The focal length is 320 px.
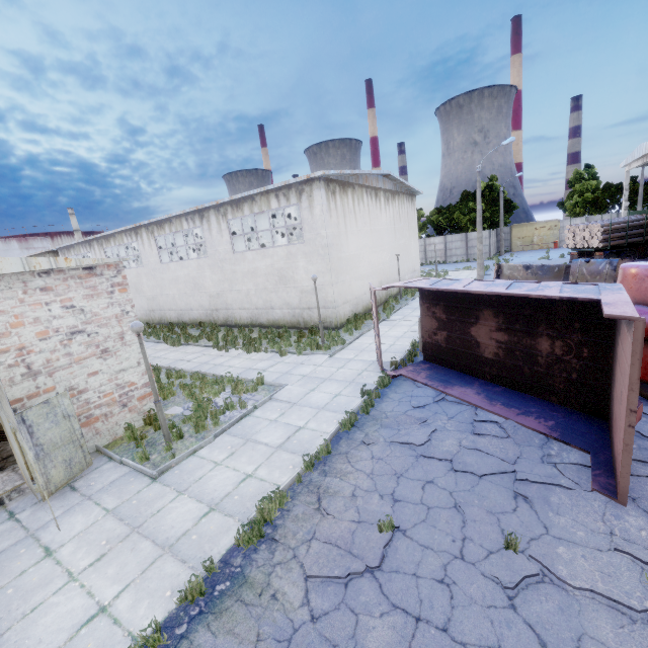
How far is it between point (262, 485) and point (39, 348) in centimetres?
647

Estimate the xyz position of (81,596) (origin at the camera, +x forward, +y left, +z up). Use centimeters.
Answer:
(493, 369, -416)

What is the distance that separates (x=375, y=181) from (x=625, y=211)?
26941 mm

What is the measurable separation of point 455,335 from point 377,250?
1313 centimetres

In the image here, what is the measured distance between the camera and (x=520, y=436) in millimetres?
7141

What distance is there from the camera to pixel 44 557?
5.74 metres

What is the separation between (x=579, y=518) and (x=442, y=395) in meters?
4.45

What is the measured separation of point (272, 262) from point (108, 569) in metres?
15.7

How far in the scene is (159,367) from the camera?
15.0 m

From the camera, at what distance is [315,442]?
799 cm

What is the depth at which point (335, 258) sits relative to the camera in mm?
17578

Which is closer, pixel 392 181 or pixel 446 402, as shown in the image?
pixel 446 402

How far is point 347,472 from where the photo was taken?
682 cm

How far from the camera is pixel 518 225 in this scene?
1845 inches

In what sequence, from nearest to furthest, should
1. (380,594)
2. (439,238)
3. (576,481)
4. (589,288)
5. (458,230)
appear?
(380,594) < (576,481) < (589,288) < (439,238) < (458,230)

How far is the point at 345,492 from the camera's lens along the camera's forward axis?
20.6 feet

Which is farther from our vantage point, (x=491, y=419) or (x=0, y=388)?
(x=491, y=419)

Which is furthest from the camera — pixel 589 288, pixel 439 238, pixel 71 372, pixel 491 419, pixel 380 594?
pixel 439 238

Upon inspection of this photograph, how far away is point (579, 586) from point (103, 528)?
7775mm

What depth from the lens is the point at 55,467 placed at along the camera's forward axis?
723 cm

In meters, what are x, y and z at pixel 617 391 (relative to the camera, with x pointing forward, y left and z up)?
(5.84, -5.28, -1.21)

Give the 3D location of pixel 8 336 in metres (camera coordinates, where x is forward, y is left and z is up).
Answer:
(7.51, 7.31, -0.29)
